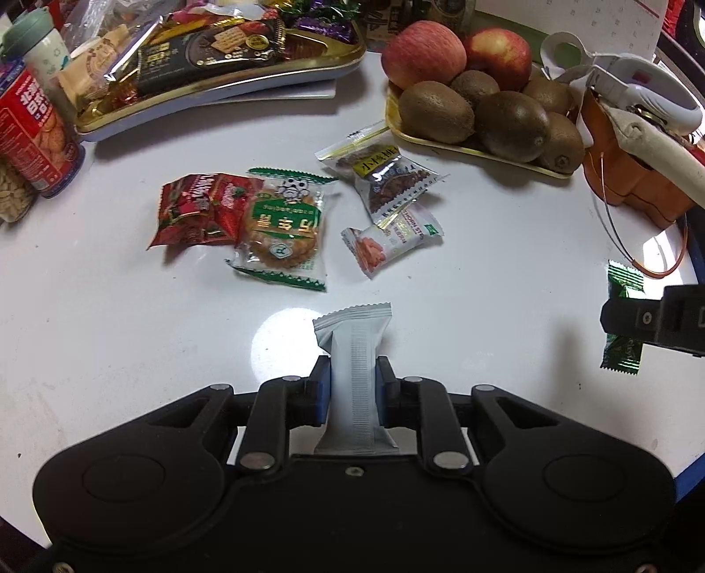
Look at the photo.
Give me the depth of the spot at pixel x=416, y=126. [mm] 236 mm
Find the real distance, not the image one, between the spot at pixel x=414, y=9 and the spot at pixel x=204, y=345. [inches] 14.4 in
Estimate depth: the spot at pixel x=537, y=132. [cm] 19.8 cm
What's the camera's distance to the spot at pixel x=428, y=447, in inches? 2.6 in
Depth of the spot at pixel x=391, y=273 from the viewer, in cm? 21.7 cm
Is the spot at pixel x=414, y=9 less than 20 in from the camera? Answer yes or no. Yes
